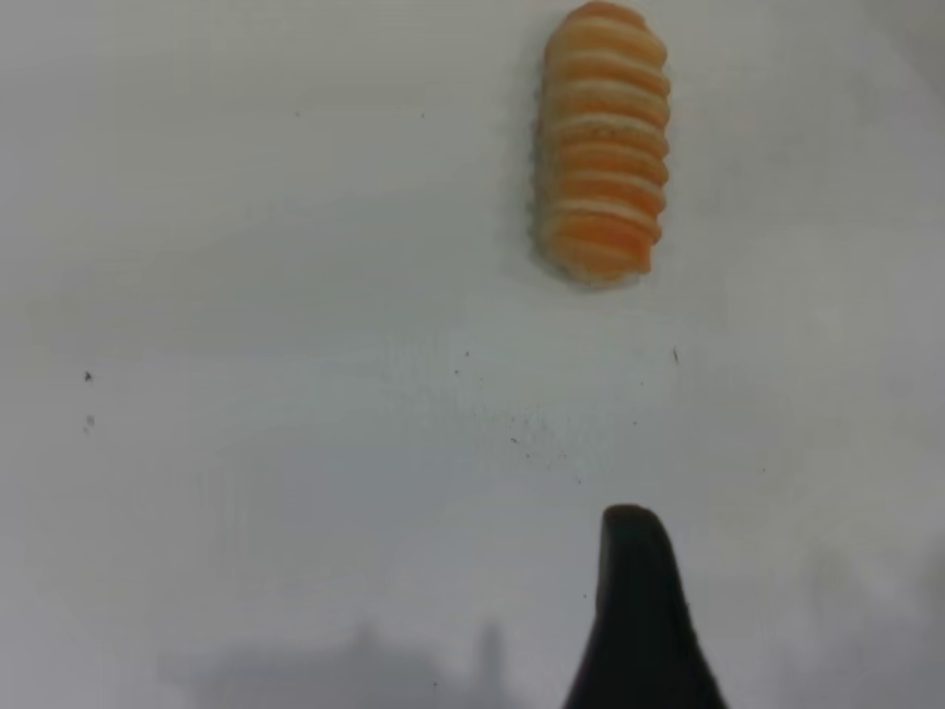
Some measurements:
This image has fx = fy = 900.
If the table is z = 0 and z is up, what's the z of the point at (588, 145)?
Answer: 3.8 cm
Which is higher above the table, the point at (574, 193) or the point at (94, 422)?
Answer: the point at (574, 193)
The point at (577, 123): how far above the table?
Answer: 3.6 cm
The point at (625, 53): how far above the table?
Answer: 3.7 cm
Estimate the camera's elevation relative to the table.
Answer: 40.6 cm
